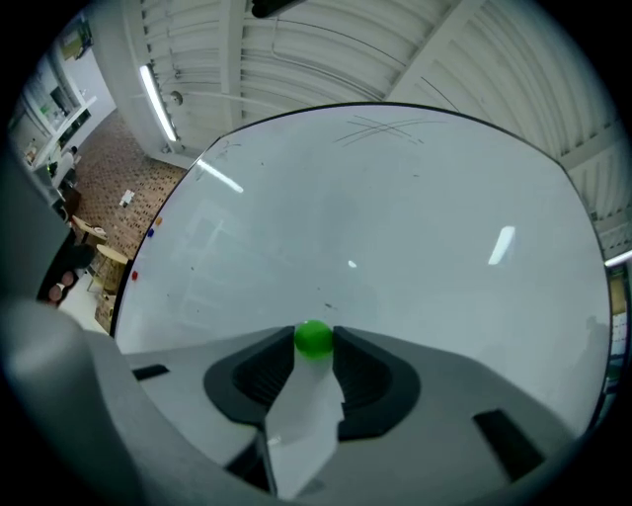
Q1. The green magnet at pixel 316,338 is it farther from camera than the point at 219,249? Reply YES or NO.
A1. NO

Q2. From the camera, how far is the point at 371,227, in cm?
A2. The point at 371,227 sits about 13.7 cm away.

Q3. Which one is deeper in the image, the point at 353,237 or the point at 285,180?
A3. The point at 285,180 lies farther out.

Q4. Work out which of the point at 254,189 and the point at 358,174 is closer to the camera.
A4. The point at 358,174 is closer.

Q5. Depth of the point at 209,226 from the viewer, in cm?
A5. Somewhere near 20.6 cm.

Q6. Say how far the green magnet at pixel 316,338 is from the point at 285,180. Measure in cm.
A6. Best guess: 19.7 cm.

